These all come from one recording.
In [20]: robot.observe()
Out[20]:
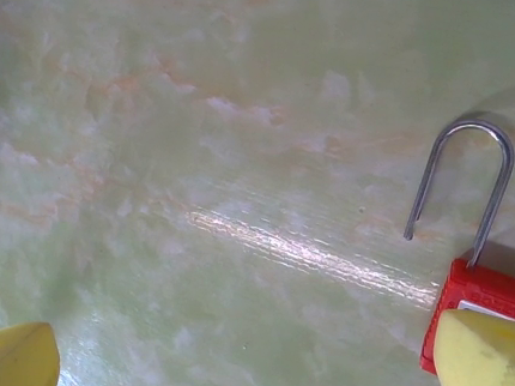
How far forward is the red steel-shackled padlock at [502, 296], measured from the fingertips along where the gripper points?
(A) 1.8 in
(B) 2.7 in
B
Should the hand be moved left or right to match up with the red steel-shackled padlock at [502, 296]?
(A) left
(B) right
B
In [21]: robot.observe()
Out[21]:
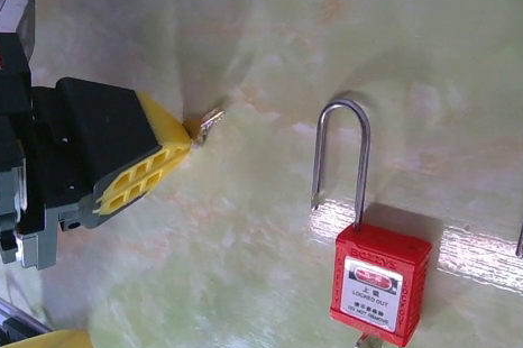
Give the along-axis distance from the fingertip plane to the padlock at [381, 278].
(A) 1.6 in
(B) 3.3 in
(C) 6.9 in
B
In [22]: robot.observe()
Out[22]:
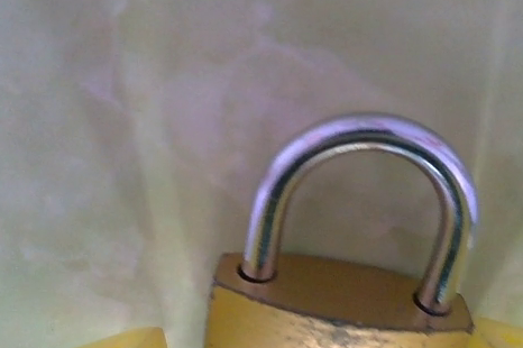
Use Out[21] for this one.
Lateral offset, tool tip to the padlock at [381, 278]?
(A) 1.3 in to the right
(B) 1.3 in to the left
A
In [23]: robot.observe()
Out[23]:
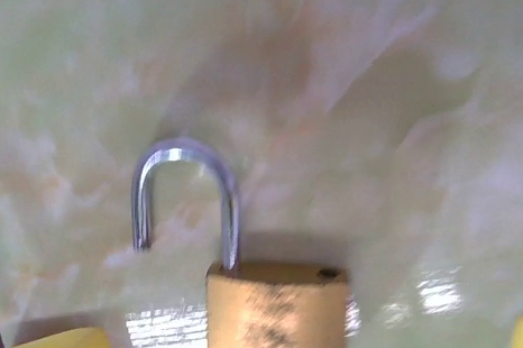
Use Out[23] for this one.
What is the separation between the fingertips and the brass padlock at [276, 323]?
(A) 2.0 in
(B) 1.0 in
A
